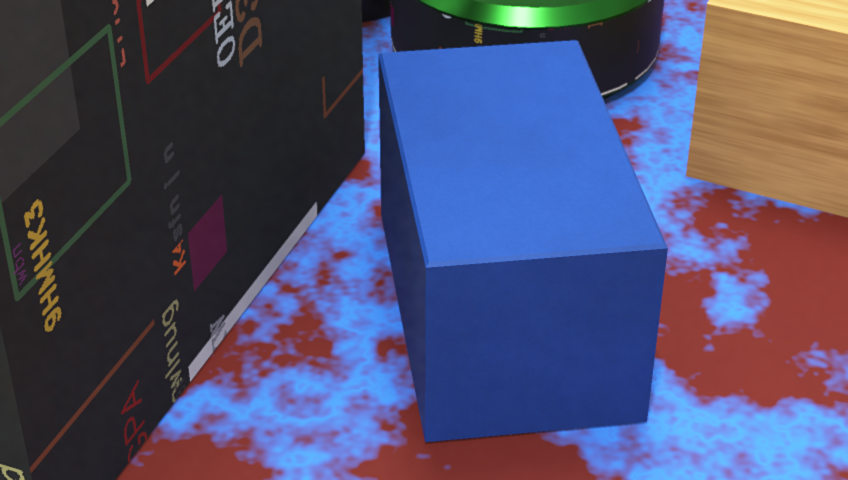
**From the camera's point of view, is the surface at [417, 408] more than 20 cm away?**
yes

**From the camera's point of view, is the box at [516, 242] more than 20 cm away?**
yes

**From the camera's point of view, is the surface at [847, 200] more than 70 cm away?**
no

